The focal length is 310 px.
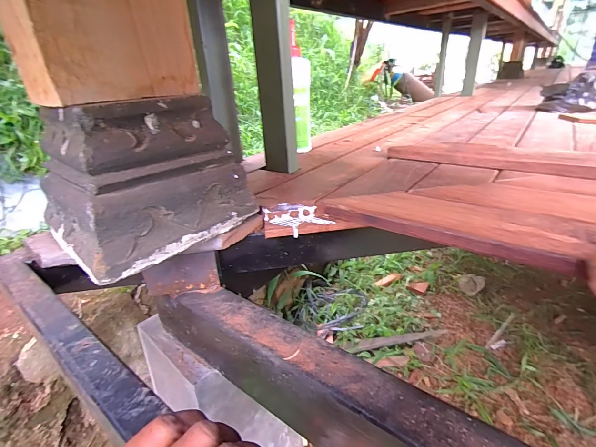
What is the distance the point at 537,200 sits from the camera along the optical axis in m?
0.39

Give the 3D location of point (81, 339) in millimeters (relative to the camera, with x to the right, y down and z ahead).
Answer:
(-184, 99, 266)

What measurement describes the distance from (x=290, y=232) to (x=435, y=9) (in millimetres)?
1428

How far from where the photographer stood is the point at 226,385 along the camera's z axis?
0.44 meters

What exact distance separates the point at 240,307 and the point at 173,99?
242 millimetres

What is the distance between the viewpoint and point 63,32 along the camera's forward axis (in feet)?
0.86

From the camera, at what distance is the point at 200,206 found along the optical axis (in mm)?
353

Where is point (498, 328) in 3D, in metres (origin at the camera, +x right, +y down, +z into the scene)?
(0.761, 0.397, 1.193)

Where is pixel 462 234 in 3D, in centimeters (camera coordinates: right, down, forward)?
(17.3, 1.1, 33.0)

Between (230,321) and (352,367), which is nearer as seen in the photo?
(352,367)

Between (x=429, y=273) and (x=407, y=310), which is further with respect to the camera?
(x=429, y=273)

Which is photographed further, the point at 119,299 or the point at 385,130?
the point at 385,130

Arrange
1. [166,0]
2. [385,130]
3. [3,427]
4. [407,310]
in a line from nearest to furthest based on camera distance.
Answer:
[166,0] → [3,427] → [385,130] → [407,310]

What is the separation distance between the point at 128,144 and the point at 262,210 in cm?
17.9

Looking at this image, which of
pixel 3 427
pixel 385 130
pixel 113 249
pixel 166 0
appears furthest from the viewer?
pixel 385 130

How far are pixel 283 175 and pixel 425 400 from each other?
15.43 inches

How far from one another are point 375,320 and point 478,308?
0.44 metres

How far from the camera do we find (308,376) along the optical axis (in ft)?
0.94

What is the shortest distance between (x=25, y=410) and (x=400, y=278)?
1298 millimetres

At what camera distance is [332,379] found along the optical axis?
0.925 ft

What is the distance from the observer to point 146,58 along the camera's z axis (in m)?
0.32

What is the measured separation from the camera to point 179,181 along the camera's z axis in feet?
1.10

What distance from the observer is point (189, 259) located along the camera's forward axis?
38.9 centimetres
